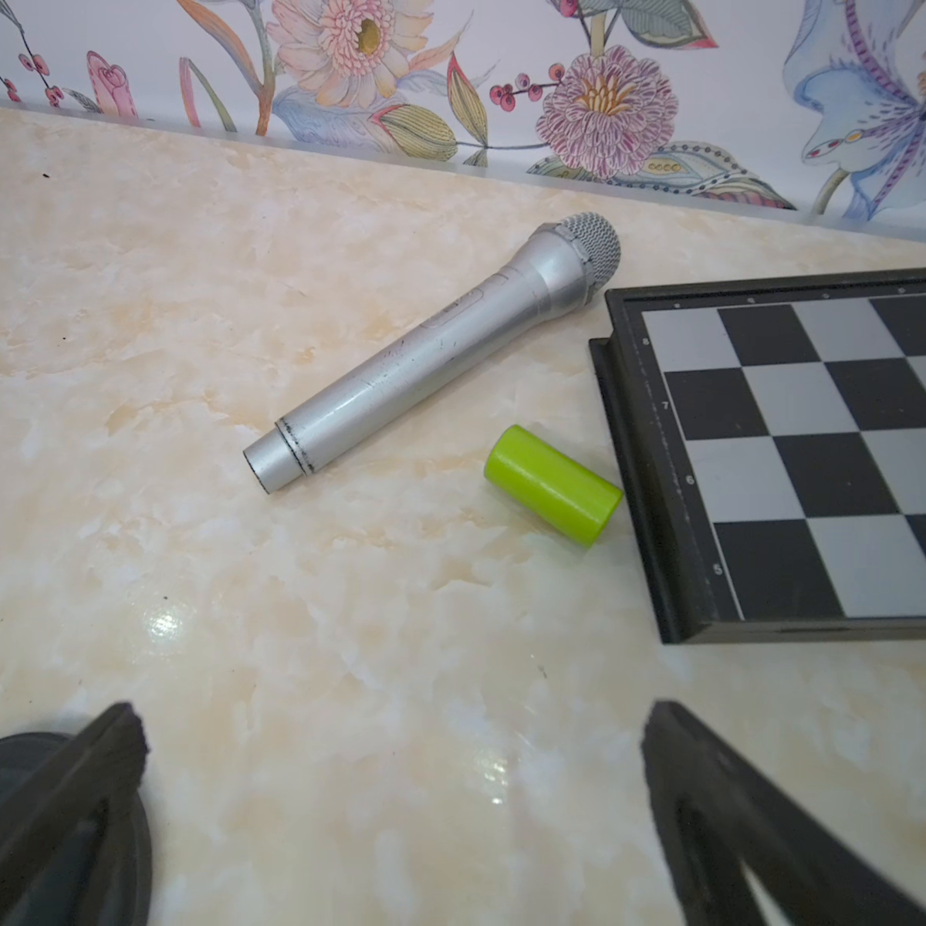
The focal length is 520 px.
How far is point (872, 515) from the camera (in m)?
0.213
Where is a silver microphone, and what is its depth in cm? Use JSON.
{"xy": [430, 353], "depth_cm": 27.6}
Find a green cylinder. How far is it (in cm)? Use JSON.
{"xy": [550, 484], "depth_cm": 24.2}
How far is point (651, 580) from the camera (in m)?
0.241
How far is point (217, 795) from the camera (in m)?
0.212
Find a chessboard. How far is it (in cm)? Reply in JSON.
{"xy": [912, 448], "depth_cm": 22.6}
